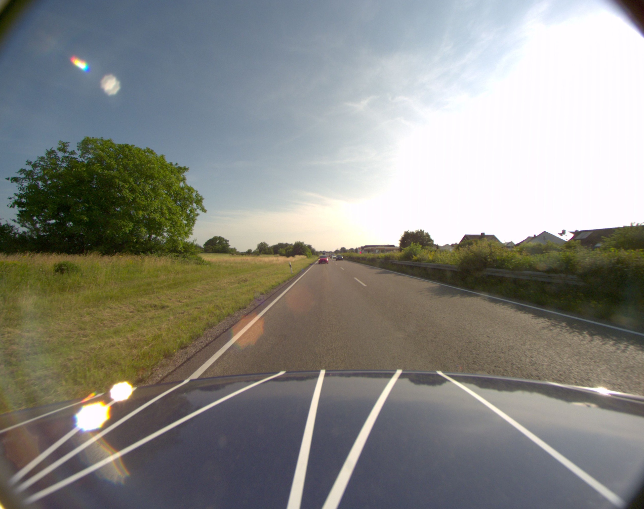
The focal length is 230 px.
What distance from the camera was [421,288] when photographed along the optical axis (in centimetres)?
1049

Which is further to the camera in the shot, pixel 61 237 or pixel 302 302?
pixel 61 237

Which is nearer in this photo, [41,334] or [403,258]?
[41,334]

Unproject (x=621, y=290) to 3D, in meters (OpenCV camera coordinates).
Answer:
(6.64, 0.75, 5.03)

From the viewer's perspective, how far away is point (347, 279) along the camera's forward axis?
14.8 metres

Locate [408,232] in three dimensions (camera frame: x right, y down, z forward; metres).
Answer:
(26.94, -7.74, 71.44)

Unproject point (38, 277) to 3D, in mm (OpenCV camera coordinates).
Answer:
(-11422, 817, 9075)

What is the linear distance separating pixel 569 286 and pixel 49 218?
29.2 m

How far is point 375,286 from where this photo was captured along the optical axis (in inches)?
443

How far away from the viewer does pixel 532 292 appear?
23.4ft

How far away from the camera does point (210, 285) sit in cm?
1242

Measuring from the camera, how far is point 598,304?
552cm

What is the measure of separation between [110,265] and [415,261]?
65.3ft

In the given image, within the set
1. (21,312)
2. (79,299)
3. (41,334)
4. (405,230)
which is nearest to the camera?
(41,334)

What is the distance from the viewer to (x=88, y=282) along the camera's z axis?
959cm

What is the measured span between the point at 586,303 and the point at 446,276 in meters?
6.84

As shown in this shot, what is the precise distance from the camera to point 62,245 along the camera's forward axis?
19.5m

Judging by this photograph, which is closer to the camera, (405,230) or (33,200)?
(33,200)

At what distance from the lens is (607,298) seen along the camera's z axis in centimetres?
531

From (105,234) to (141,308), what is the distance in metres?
14.4

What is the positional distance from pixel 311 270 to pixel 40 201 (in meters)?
20.3

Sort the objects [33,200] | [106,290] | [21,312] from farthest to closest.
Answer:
1. [33,200]
2. [106,290]
3. [21,312]

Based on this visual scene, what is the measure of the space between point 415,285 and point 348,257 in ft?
153
